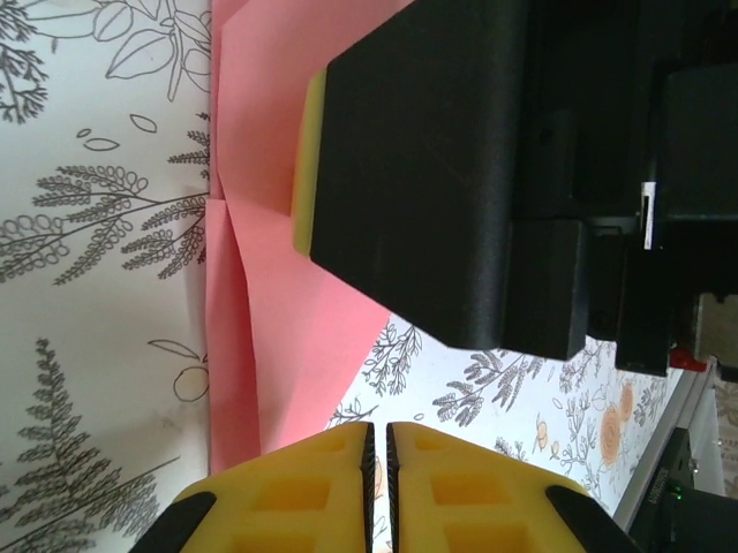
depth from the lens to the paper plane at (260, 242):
12 cm
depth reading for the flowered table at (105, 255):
9 cm
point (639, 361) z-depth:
8 cm
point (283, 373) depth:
12 cm
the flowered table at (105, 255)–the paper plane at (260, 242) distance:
4 cm
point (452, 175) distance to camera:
7 cm
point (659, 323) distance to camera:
8 cm
